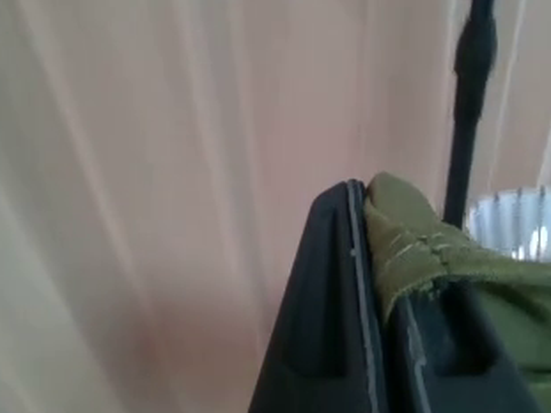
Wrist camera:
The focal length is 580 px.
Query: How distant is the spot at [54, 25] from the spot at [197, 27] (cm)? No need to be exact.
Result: Close to 12 centimeters.
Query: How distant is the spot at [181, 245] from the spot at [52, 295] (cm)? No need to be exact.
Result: Close to 16 centimeters.
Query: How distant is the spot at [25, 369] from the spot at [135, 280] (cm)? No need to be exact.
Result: Close to 15 centimeters.
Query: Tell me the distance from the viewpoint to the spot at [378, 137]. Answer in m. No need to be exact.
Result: I'd say 0.81 meters.
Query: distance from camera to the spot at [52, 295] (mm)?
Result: Estimated at 580 millimeters.
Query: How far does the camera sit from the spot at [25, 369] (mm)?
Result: Depth: 659 millimeters.
